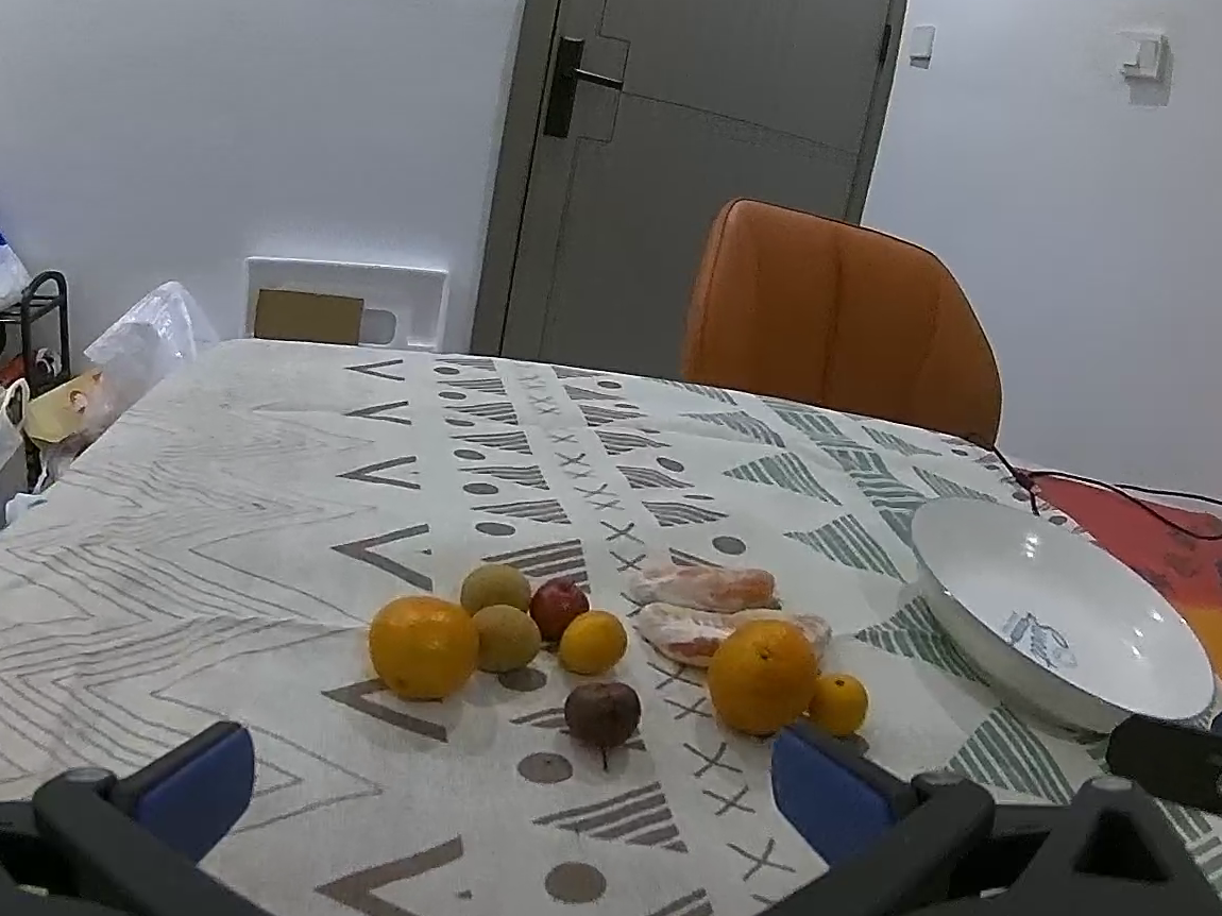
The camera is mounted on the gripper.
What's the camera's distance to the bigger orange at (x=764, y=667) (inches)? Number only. 10.6
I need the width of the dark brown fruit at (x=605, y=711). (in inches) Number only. 1.0
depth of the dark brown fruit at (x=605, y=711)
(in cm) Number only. 26.2
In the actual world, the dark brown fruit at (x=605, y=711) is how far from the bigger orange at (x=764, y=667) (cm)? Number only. 6.0
